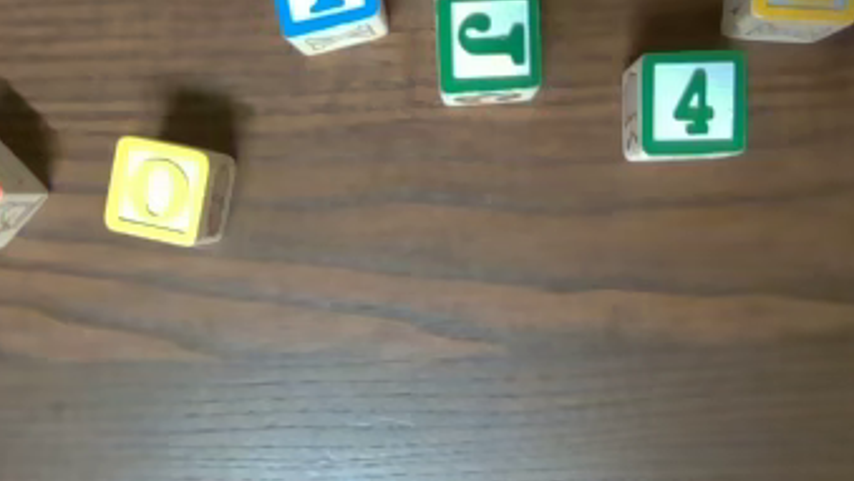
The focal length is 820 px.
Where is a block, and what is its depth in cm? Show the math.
Pixel: (172, 177)
Endpoints: (161, 239), (179, 148)
Size in the image = √((179 - 161)² + (239 - 148)²) = 93 px
True size ≈ 2.9 cm
Distance from the camera = focal length × true size / size in the image = 820 × 2.9 / 93 = 25.6 cm
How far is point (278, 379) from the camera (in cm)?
28.8
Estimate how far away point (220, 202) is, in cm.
27.0
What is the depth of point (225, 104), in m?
0.280
